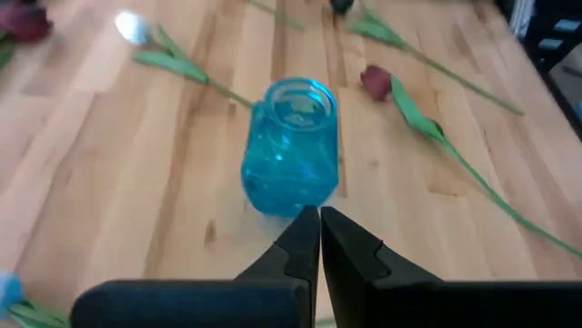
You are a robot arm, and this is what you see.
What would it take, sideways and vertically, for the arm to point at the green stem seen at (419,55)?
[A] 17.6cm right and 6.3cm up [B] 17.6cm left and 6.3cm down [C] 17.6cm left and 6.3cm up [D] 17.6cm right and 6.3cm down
A
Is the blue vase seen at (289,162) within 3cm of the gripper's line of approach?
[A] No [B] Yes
B
